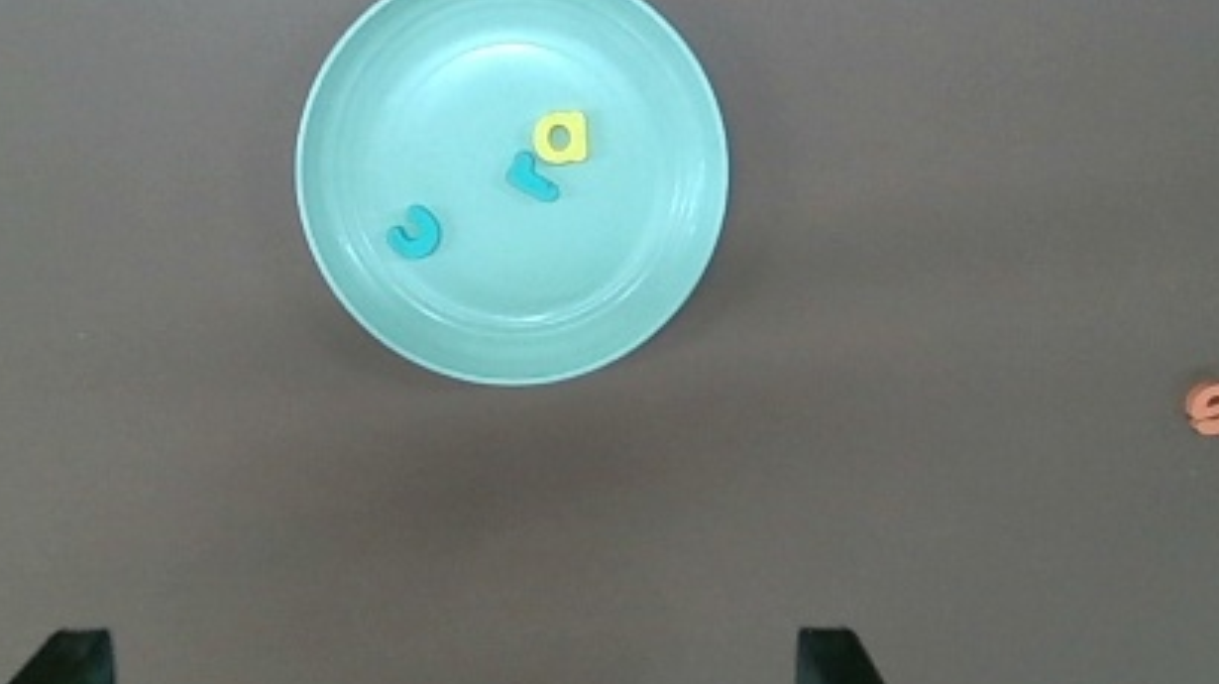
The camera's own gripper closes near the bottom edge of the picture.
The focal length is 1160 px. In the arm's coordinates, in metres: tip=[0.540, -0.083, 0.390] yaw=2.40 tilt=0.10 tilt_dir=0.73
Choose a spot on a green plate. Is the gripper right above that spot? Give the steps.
Green plate: pixel (465, 310)
Going straight down, the gripper lands at: (518, 199)
Error right in the image ≈ -0.026 m
Error up in the image ≈ -0.053 m
Image right, in the arm's axes = (cos(yaw), sin(yaw)) = (cos(2.40), sin(2.40)) = (-0.737, 0.675)
Image up, in the arm's axes = (-sin(yaw), cos(yaw)) = (-0.675, -0.737)
Move = error right × image right + error up × image up = -0.026 × (-0.737, 0.675) + (-0.053) × (-0.675, -0.737) = (0.055, 0.022) m
New position = tip + move = (0.540, -0.083) + (0.055, 0.022) = (0.595, -0.061) m
Distance to move = √(0.055² + 0.022²) = 0.059 m
Lined up (within 0.02 m)? 0.059 ≥ 0.02, so no
